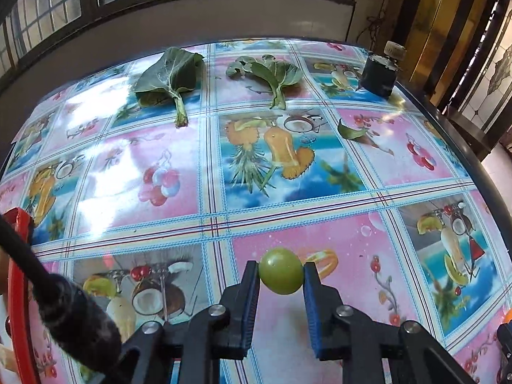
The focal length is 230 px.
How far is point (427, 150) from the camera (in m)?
0.244
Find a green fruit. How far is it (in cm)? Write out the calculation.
Pixel: (280, 266)
Opposite edges: (264, 254), (298, 288)
Apparent span = sqrt((298 - 264)^2 + (288 - 254)^2) = 48 px
Real span ≈ 2.5 cm
Depth = focal length * real span / apparent span = 230 * 2.5 / 48 = 12.0 cm
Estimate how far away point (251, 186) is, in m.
0.184
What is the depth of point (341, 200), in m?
0.186
